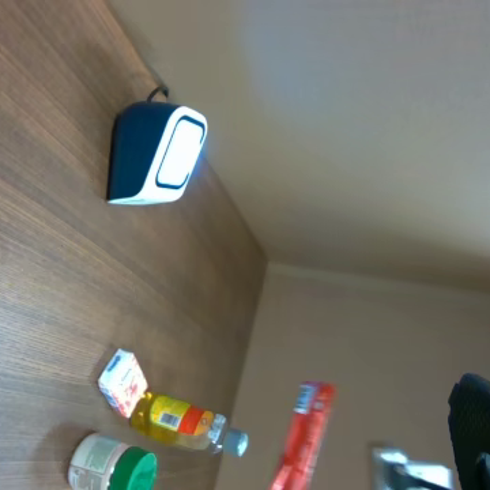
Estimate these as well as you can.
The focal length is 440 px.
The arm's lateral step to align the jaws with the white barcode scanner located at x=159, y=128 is 6.3 cm to the left.
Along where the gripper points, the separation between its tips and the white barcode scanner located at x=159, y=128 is 39.9 cm.
